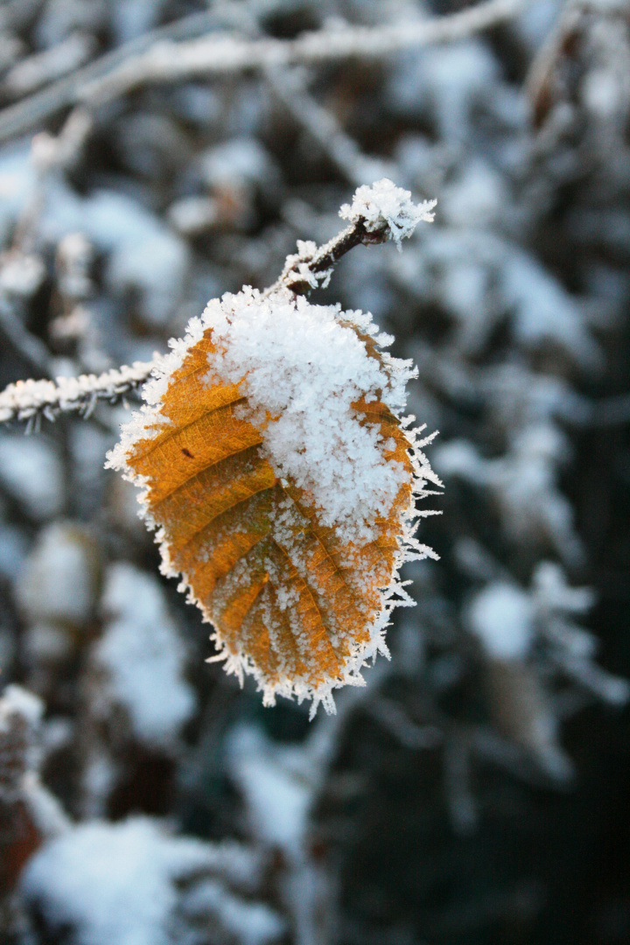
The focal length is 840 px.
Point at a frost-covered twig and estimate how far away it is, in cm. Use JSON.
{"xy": [365, 228], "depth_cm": 9.4}
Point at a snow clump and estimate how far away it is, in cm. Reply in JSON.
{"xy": [388, 210], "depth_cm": 9.4}
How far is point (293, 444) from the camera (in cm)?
10.2
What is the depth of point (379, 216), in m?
0.093
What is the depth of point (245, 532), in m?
0.107
